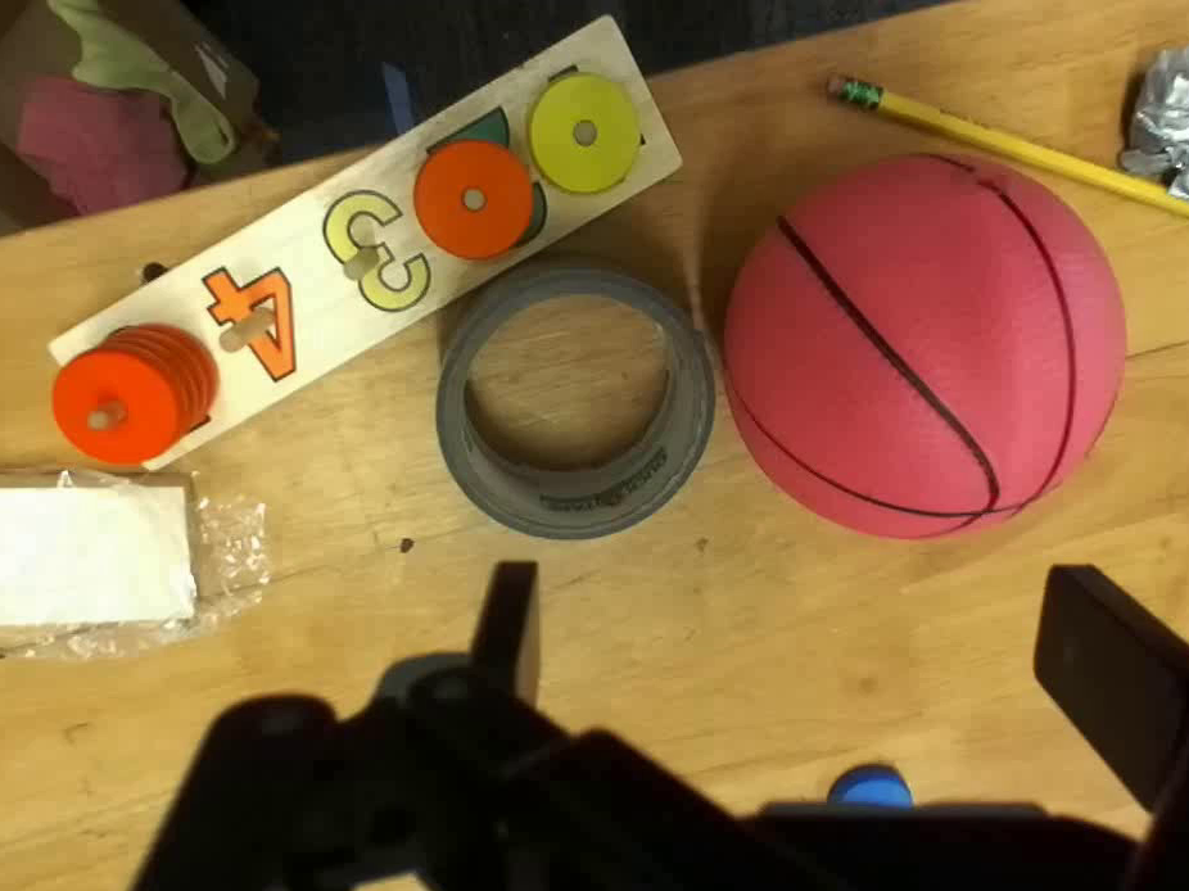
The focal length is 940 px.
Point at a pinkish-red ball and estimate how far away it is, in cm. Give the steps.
Location: (926, 348)
Opposite edges: (742, 438), (1105, 257)
Size in pixels = √((1105 - 742)² + (438 - 257)²) = 406 px
Actual size ≈ 11.2 cm
Depth = focal length · actual size / size in pixels = 940 · 11.2 / 406 = 25.9 cm
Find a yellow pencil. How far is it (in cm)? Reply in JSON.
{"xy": [1047, 157], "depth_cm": 33.7}
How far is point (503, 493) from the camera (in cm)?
32.6
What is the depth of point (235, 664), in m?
0.376
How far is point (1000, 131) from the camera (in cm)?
33.4
